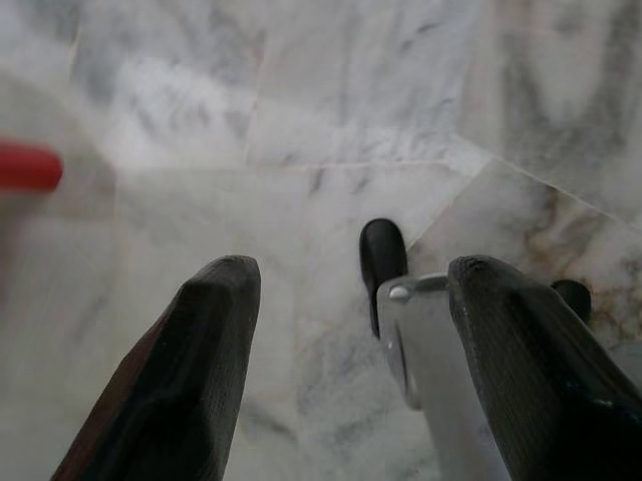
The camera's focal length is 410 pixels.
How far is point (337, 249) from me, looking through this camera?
Point (337, 249) sits about 0.658 m away.
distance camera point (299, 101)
Looks like 0.649 m.
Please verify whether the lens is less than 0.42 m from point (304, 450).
No
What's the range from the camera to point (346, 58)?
I'd estimate 0.641 m.
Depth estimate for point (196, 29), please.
Around 0.658 m.
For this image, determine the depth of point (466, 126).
0.638 m.
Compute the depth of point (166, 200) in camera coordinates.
I'd say 0.675 m.
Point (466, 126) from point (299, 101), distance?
roughly 0.267 m
